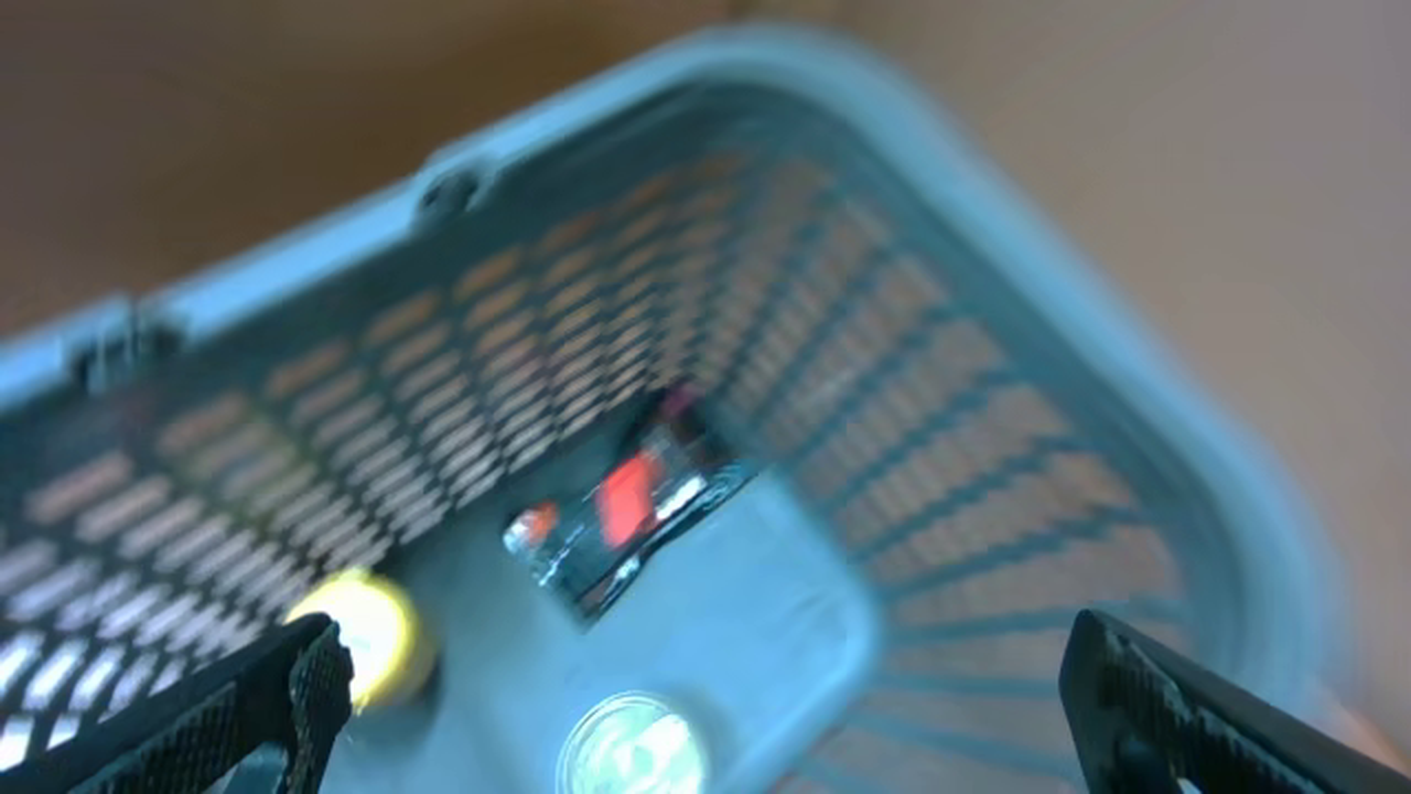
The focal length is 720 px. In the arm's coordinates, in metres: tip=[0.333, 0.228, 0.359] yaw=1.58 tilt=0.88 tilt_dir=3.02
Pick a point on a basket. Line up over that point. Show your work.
Basket: pixel (728, 228)
Where the gripper would land: (603, 697)
Gap right in the picture ≈ 0.039 m
Gap up in the picture ≈ 0.204 m
Picture right, in the arm's axes = (cos(yaw), sin(yaw)) = (cos(1.58), sin(1.58)) = (-0.009, 1.000)
Picture up, in the arm's axes = (-sin(yaw), cos(yaw)) = (-1.000, -0.009)
Move = gap right · picture right + gap up · picture up = 0.039 · (-0.009, 1.000) + 0.204 · (-1.000, -0.009) = (-0.204, 0.037) m
Target = tip + move = (0.333, 0.228) + (-0.204, 0.037) = (0.129, 0.265) m
Distance to move = √((-0.204)² + 0.037²) = 0.207 m
Lined up already (within 0.02 m)? 0.207 ≥ 0.02, so no
